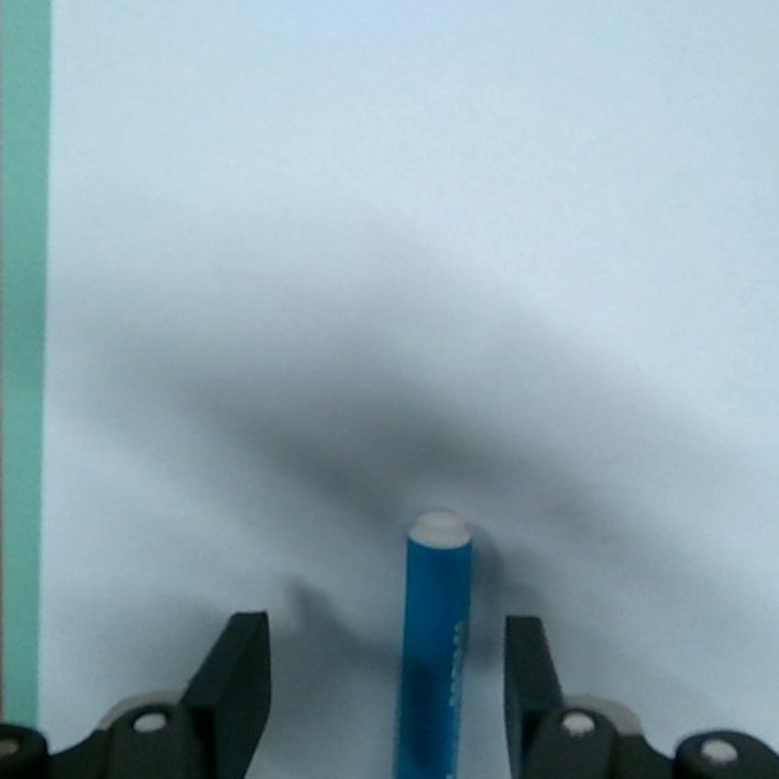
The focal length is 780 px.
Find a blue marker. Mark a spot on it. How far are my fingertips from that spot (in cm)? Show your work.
Where the fingertips would meet: at (391, 661), depth ~ 16.4 cm
Blue marker: at (434, 687), depth ~ 19.1 cm
Forward = object depth - fingertip depth = 19.1 - 16.4 = 2.7 cm
Right of the fingertips ~ 0.9 cm
Down from the fingertips ~ 1.6 cm
Total distance = sqrt(forward**2 + right**2 + down**2) = sqrt(2.7**2 + 0.9**2 + 1.6**2) = 3.3 cm
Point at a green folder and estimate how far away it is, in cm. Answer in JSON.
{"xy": [23, 392], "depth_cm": 19.6}
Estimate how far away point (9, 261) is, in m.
0.19
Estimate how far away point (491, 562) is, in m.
0.20
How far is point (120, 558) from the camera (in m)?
0.20
